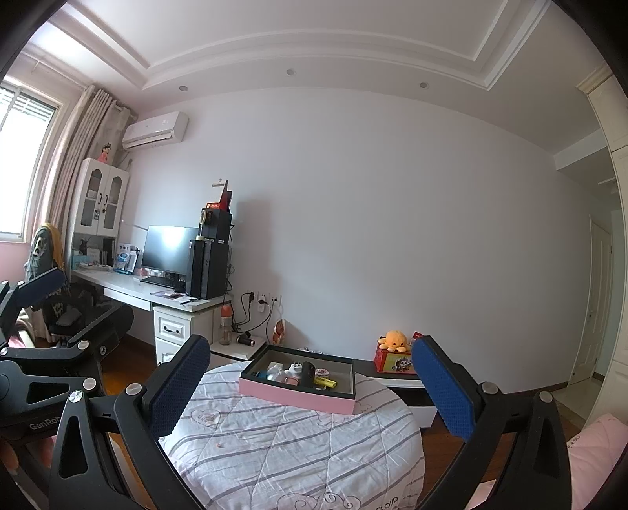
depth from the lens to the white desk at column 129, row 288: roughly 1.3 m
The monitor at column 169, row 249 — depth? roughly 1.6 m
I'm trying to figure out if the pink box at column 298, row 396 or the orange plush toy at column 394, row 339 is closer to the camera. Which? the pink box
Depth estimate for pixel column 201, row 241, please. roughly 1.4 m
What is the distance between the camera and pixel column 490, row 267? roughly 1.5 m
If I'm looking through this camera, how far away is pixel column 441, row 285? roughly 1.6 m
